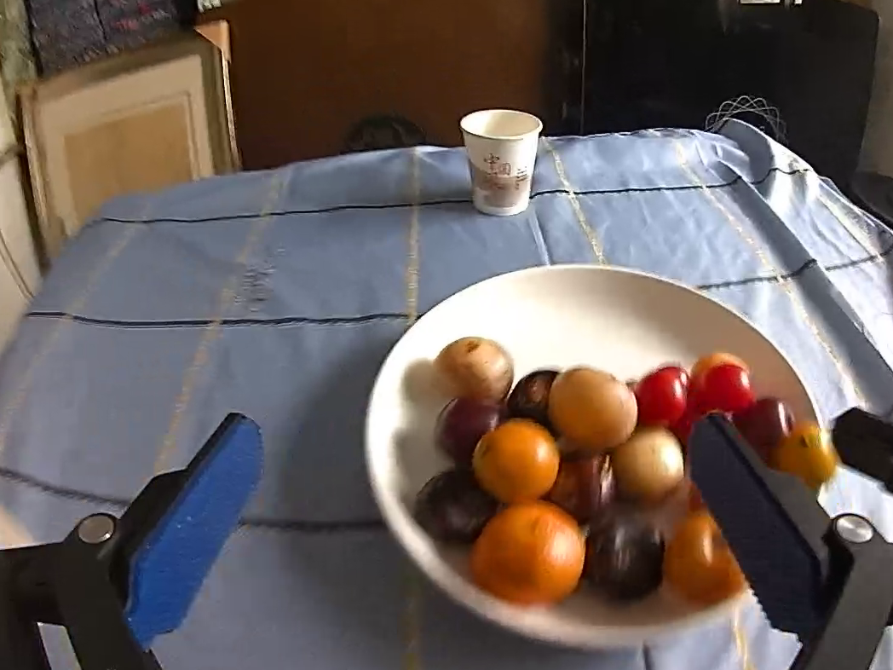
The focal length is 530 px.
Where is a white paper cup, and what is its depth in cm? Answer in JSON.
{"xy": [500, 160], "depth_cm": 45.5}
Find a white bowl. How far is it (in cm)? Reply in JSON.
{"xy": [567, 299], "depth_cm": 36.4}
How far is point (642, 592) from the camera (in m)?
0.19
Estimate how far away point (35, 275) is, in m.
1.16
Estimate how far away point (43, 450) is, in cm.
26.0
